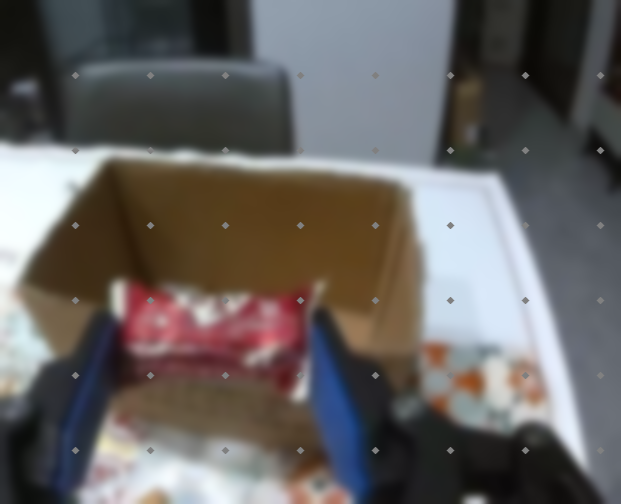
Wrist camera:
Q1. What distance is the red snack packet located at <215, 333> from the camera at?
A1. Approximately 11 centimetres.

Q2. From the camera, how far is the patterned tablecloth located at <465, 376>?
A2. Approximately 38 centimetres.

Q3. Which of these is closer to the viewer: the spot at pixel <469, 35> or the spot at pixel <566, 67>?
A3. The spot at pixel <566, 67>.

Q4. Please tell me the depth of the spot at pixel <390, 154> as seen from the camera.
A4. Approximately 148 centimetres.

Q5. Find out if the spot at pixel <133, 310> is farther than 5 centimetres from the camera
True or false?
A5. True.

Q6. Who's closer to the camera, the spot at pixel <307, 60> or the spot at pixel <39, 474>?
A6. The spot at pixel <39, 474>.

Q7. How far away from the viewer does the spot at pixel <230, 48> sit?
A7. Approximately 127 centimetres.

